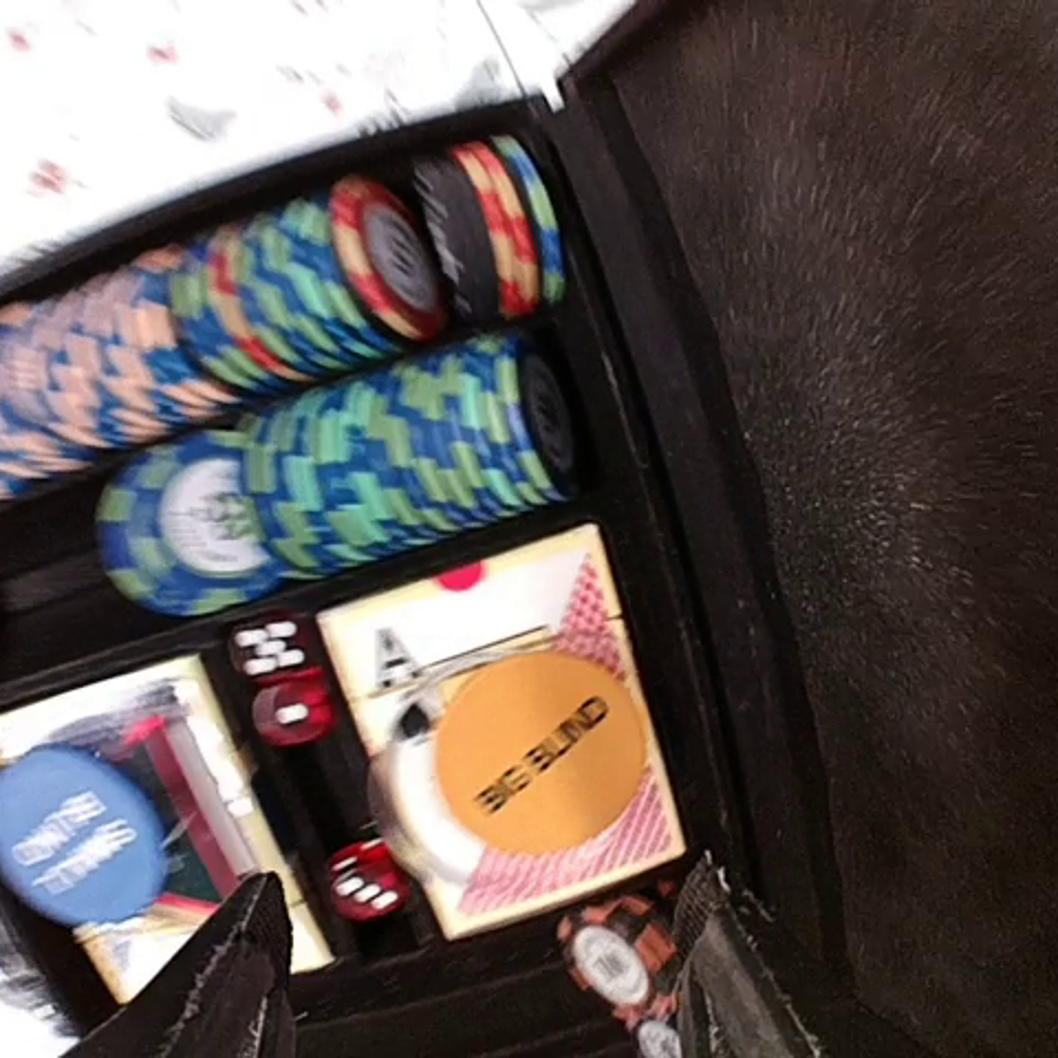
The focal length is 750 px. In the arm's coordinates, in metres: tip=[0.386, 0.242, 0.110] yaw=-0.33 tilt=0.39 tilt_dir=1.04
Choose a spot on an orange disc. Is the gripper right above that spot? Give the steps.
Orange disc: at (538, 750)
Going straight down, the gripper lands at: (460, 750)
Offset right in the picture ≈ 0.017 m
Offset up in the picture ≈ 0.000 m
Picture right, in the arm's axes = (cos(yaw), sin(yaw)) = (cos(-0.33), sin(-0.33)) = (0.946, -0.324)
Picture up, in the arm's axes = (-sin(yaw), cos(yaw)) = (0.324, 0.946)
Move = offset right × picture right + offset up × picture up = 0.017 × (0.946, -0.324) + 0.000 × (0.324, 0.946) = (0.016, -0.006) m
Target = tip + move = (0.386, 0.242) + (0.016, -0.006) = (0.402, 0.236) m
Length of the move = √(0.016² + (-0.006)²) = 0.017 m
Lined up (within 0.02 m)? 0.017 < 0.02, so yes
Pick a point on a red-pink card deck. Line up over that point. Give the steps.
Red-pink card deck: at (600, 600)
Going straight down, the gripper lands at: (460, 750)
Offset right in the picture ≈ 0.033 m
Offset up in the picture ≈ 0.029 m
Picture right, in the arm's axes = (cos(yaw), sin(yaw)) = (cos(-0.33), sin(-0.33)) = (0.946, -0.324)
Picture up, in the arm's axes = (-sin(yaw), cos(yaw)) = (0.324, 0.946)
Move = offset right × picture right + offset up × picture up = 0.033 × (0.946, -0.324) + 0.029 × (0.324, 0.946) = (0.041, 0.017) m
Target = tip + move = (0.386, 0.242) + (0.041, 0.017) = (0.427, 0.259) m
Length of the move = √(0.041² + 0.017²) = 0.044 m
Lined up to begin with (within 0.02 m)? 0.044 ≥ 0.02, so no
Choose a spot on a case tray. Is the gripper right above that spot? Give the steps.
Case tray: at (483, 970)
Going straight down, the gripper lands at: (460, 750)
Offset right in the picture ≈ 0.006 m
Offset up in the picture ≈ -0.085 m
Picture right, in the arm's axes = (cos(yaw), sin(yaw)) = (cos(-0.33), sin(-0.33)) = (0.946, -0.324)
Picture up, in the arm's axes = (-sin(yaw), cos(yaw)) = (0.324, 0.946)
Move = offset right × picture right + offset up × picture up = 0.006 × (0.946, -0.324) + (-0.085) × (0.324, 0.946) = (-0.022, -0.082) m
Target = tip + move = (0.386, 0.242) + (-0.022, -0.082) = (0.364, 0.160) m
Length of the move = √((-0.022)² + (-0.082)²) = 0.085 m
Lined up (within 0.02 m)? 0.085 ≥ 0.02, so no
